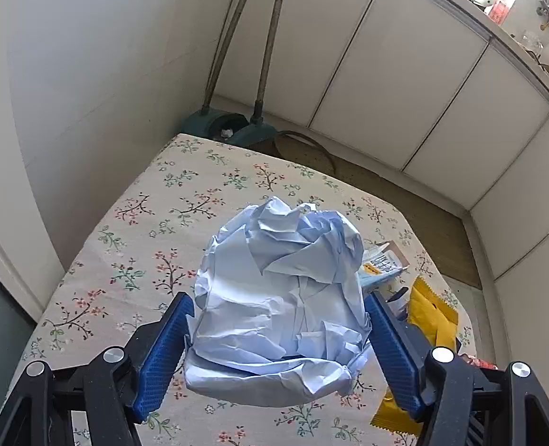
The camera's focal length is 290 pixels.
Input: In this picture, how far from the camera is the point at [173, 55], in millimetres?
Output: 580 millimetres
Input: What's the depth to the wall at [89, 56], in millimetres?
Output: 320 millimetres
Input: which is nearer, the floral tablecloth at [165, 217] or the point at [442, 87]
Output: The floral tablecloth at [165, 217]
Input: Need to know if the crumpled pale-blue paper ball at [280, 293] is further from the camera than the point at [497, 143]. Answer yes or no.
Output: No
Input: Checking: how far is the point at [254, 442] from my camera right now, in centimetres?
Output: 22.6 centimetres
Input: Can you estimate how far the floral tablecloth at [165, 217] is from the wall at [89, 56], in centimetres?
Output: 28.0 centimetres
